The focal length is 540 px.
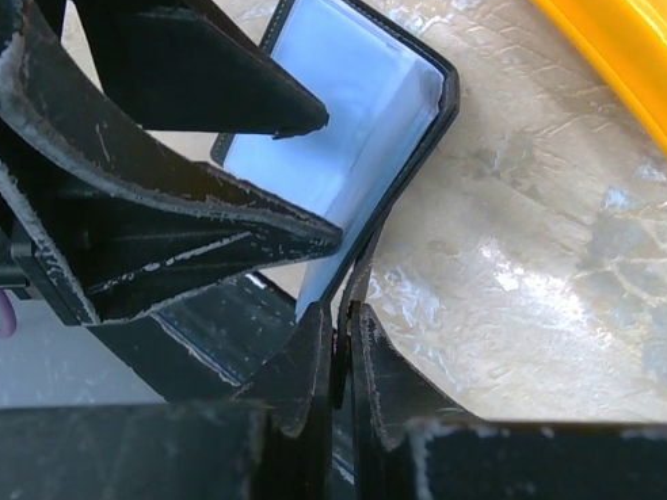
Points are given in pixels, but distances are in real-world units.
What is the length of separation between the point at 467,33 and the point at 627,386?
15.7 centimetres

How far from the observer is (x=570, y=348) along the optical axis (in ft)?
0.72

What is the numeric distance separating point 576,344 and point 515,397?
0.04 m

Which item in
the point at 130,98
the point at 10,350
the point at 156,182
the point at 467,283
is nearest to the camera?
the point at 156,182

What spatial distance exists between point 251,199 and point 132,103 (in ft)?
0.23

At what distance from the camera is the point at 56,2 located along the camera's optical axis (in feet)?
0.46

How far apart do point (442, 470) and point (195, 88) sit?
6.73 inches

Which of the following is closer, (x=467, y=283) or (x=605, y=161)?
(x=605, y=161)

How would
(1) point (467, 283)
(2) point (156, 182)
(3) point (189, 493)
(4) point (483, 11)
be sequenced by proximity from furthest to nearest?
(1) point (467, 283)
(4) point (483, 11)
(2) point (156, 182)
(3) point (189, 493)

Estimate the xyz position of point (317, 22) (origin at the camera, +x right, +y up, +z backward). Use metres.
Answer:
(-0.007, 0.098, -0.228)

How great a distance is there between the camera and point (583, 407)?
22.2 centimetres

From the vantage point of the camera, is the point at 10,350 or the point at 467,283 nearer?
the point at 467,283

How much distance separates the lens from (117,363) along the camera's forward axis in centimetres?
34.8

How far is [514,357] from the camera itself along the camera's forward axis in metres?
0.23

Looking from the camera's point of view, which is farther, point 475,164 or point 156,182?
point 475,164

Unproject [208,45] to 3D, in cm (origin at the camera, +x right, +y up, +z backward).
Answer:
(-3.9, 6.3, -16.5)

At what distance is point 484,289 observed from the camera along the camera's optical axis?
230 millimetres

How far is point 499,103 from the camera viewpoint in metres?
0.21

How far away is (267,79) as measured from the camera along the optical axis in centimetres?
18.0

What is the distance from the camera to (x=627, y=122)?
191 millimetres

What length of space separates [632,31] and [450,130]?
8.2 centimetres

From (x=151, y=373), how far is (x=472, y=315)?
207 millimetres

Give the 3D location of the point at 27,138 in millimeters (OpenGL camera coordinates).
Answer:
(-50, 18, -87)
